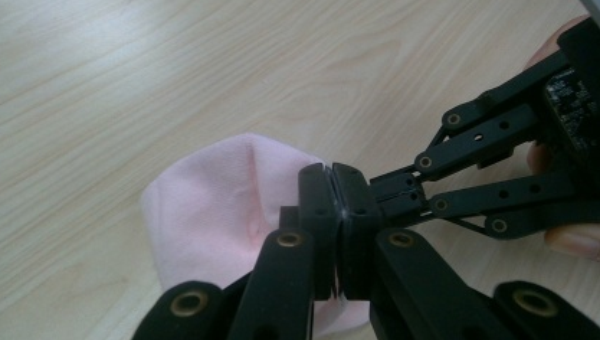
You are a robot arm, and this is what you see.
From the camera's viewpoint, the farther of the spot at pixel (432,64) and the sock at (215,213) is the spot at pixel (432,64).
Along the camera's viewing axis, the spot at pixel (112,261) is 15 centimeters out.
